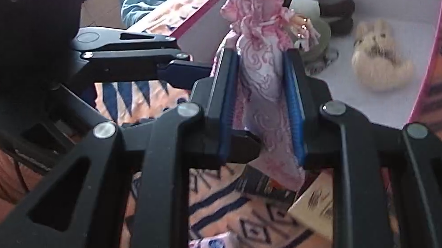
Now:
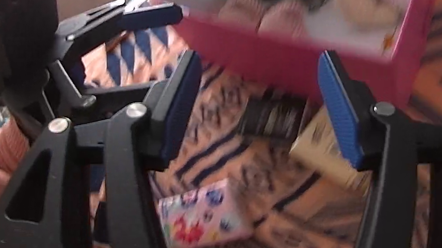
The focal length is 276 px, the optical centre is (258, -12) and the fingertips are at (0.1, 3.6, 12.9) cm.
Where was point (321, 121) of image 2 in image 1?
[317, 189]
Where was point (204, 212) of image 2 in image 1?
out of view
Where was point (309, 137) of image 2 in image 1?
[305, 201]
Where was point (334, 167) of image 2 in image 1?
[326, 227]
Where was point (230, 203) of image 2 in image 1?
out of view
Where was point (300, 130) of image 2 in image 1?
[298, 194]
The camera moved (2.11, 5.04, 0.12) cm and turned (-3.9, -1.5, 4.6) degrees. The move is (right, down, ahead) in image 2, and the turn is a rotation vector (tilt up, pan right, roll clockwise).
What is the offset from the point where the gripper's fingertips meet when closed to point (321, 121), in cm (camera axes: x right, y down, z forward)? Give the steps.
In image 1: (317, 189)
Lens distortion: too large to triangulate
Depth ≈ 20.0 cm
Right of the camera ≈ 5.1 cm
Down from the camera ≈ 10.9 cm
From the fingertips = (right, down, depth) − fingertips = (5.1, 10.9, 20.0) − (0.1, 3.6, 12.9) = (5.0, 7.3, 7.1) cm
Would closing now pinch that exact spot? no
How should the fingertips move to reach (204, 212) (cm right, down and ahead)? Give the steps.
In image 1: out of view, so can't triangulate
Depth ≈ 16.2 cm
Right of the camera ≈ -4.4 cm
Down from the camera ≈ 17.9 cm
From the fingertips = (right, down, depth) − fingertips = (-4.4, 17.9, 16.2) − (0.1, 3.6, 12.9) = (-4.5, 14.3, 3.3) cm
Would closing now pinch that exact spot? no
